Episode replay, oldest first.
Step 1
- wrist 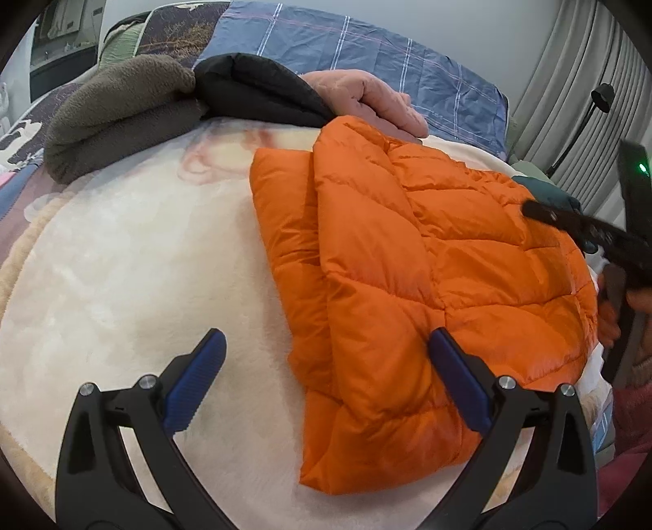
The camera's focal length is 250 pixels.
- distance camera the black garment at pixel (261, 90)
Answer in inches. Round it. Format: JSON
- {"answer_in": 11}
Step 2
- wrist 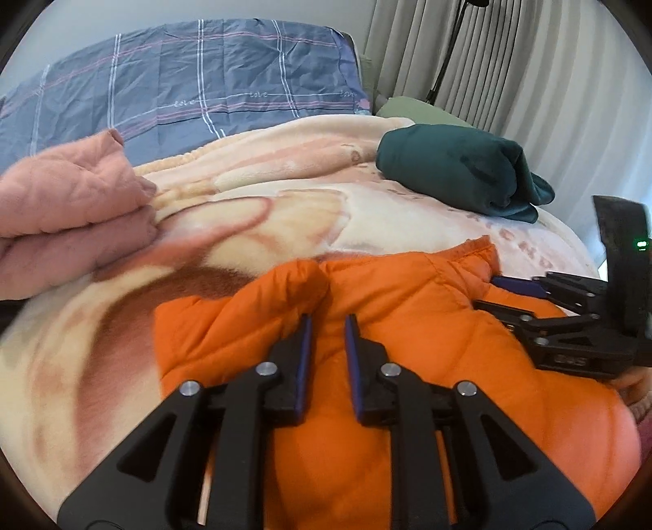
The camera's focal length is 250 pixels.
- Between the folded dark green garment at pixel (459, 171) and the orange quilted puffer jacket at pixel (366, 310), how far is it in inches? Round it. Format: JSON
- {"answer_in": 11}
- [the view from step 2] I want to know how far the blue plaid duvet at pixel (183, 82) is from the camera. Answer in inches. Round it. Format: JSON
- {"answer_in": 22}
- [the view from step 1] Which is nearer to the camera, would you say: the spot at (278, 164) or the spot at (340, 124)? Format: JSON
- {"answer": "spot at (278, 164)"}
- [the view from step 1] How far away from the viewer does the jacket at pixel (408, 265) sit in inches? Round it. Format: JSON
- {"answer_in": 5}
